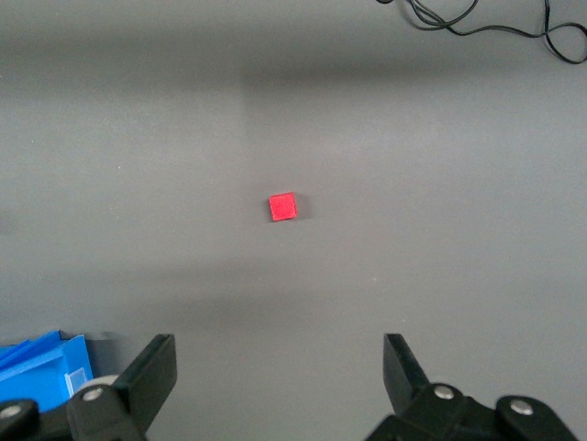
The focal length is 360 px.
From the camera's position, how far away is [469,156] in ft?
1.805

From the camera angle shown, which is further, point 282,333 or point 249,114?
point 282,333

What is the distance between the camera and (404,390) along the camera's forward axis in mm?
118

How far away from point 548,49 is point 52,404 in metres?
0.977

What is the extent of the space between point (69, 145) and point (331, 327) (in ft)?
1.728

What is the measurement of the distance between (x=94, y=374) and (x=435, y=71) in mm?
766

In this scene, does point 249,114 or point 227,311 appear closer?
point 249,114

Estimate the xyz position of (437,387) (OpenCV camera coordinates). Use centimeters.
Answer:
(4.3, 5.0, 10.7)

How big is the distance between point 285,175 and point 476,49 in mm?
344

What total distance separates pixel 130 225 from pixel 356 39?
465 mm

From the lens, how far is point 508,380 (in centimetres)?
59.6

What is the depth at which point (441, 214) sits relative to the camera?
1.852ft

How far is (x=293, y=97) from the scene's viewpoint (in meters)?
0.550

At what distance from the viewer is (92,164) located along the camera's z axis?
1.896 feet

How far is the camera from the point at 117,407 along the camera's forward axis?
0.099m

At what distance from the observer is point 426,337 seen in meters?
0.592

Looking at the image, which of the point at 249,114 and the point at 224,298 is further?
the point at 224,298

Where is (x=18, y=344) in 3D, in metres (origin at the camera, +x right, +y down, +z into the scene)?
(-0.458, 0.203, 0.582)

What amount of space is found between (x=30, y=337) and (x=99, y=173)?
0.325 m

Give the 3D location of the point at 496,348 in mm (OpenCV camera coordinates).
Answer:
(337, 212, 590)

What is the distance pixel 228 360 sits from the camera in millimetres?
613
